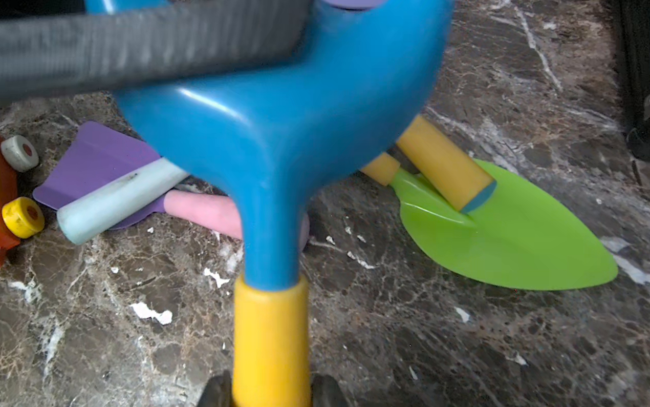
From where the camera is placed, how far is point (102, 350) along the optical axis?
0.195m

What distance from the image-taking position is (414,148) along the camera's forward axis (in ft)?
0.731

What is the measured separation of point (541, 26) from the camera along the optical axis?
29.8cm

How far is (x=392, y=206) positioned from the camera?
234 millimetres

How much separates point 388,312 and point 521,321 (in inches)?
2.63

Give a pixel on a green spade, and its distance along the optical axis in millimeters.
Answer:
[509,239], 212 millimeters

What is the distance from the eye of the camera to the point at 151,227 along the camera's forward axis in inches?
9.11

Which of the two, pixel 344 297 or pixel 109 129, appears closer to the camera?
pixel 344 297

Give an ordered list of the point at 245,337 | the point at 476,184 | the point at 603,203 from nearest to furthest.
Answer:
the point at 245,337 < the point at 476,184 < the point at 603,203

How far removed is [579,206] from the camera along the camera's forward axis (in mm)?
231

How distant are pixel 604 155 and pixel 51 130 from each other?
0.423 meters

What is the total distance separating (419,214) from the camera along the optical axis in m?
0.224

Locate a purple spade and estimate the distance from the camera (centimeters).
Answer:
(100, 159), 24.4 centimeters

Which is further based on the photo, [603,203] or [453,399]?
[603,203]

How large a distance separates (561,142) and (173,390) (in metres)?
0.279

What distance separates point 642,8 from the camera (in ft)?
0.849

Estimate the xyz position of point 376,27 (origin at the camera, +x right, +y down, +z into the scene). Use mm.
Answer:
(9, -29, 62)

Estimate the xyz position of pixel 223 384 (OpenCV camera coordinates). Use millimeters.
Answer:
(-26, 42, 84)

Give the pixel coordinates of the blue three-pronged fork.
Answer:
(286, 127)

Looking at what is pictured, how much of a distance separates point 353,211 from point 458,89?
12.3 cm
